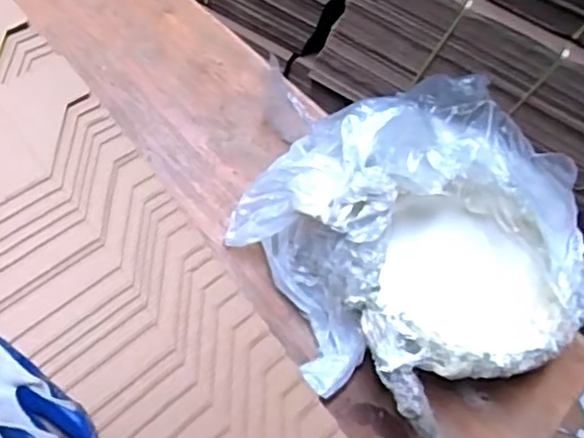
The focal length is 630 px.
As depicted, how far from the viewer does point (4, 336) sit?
422 mm

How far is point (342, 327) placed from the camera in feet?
1.799

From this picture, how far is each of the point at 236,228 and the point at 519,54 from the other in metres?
0.632

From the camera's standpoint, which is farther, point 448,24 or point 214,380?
point 448,24

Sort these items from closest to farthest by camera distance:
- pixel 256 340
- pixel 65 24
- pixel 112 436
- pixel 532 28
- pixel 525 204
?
1. pixel 112 436
2. pixel 256 340
3. pixel 525 204
4. pixel 65 24
5. pixel 532 28

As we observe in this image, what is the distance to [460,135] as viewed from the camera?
0.560 m

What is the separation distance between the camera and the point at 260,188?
0.565 m

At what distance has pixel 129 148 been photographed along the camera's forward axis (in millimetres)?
525

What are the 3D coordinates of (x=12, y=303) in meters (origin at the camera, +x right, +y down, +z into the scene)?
(-0.200, 0.061, 0.433)

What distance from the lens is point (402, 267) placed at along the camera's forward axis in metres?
0.703

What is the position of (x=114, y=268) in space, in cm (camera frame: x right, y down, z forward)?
(-13.8, 3.8, 47.8)

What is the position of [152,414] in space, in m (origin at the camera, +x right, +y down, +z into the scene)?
(-0.100, 0.135, 0.454)

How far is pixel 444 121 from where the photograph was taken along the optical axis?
55.1 cm

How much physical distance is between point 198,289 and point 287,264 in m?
0.085

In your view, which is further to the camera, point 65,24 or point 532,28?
point 532,28

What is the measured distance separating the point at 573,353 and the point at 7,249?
0.486 metres

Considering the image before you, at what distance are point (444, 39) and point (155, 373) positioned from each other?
0.766m

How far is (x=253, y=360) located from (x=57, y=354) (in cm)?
14.7

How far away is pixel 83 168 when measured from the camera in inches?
19.58

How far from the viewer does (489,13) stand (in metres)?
0.980

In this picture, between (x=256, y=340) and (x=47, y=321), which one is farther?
(x=256, y=340)

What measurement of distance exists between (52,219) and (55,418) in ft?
0.463

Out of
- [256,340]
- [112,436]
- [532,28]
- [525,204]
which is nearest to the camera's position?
[112,436]
